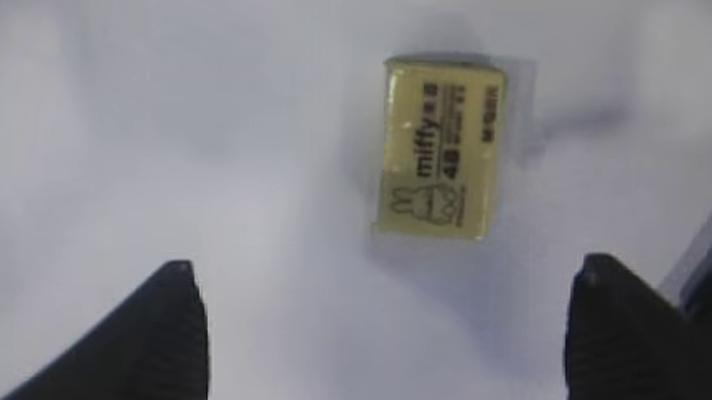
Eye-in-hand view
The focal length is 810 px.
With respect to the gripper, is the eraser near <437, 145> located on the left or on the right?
right
